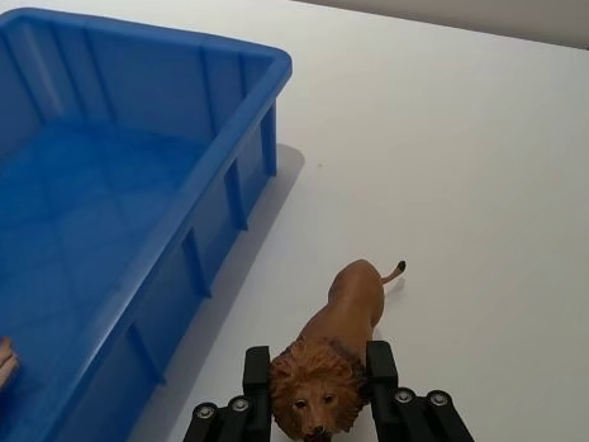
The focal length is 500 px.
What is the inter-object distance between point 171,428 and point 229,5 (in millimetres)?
387

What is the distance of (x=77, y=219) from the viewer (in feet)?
0.917

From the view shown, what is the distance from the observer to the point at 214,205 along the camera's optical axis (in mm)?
229

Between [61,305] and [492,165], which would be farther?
[492,165]

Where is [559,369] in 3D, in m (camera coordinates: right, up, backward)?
(0.119, -0.067, -0.218)

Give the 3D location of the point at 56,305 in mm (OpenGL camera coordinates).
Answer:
(-116, -41, -242)

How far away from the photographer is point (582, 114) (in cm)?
35.0

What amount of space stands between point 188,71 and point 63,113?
0.106 metres

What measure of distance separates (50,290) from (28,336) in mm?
26

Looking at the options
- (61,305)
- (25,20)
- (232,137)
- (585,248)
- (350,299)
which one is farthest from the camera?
(25,20)

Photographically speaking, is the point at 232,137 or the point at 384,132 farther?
the point at 384,132

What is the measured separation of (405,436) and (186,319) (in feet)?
0.409

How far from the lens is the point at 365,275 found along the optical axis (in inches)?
7.51

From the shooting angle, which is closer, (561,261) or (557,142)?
(561,261)

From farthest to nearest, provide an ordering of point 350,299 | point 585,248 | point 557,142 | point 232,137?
point 557,142, point 585,248, point 232,137, point 350,299

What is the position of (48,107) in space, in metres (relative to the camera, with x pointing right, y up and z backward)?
(-0.161, 0.075, -0.330)

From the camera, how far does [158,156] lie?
31.4cm

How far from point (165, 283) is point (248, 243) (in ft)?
0.259

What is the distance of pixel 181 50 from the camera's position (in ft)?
0.916

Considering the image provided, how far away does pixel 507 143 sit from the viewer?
1.078 ft

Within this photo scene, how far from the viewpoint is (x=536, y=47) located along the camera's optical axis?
1.364 feet

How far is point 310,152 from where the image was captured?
1.059 ft

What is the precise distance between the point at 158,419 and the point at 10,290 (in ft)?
0.349
